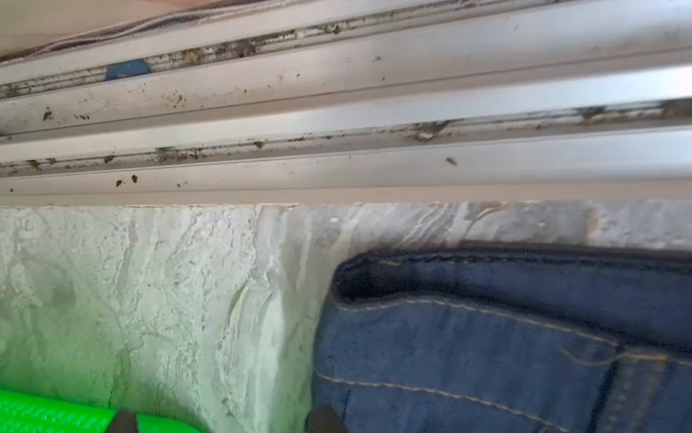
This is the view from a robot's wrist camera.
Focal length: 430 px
So is pixel (146, 428) further from the camera than 0.12 m, would you say? Reply YES or NO.
YES
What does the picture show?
A dark blue stitched garment lies on a grey, streaked stone-like surface beside dirty pale metal tracks, with something bright green at the lower left corner.
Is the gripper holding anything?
No grip on anything is plain to see, though the dark tips at the bottom edge are close to the blue fabric.
How far is the waistband located at (567, 276) from where the picture was taken?
approximately 0.170 m
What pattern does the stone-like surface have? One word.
Veined
I'd like the distance from the camera to pixel (164, 203).
approximately 0.181 m
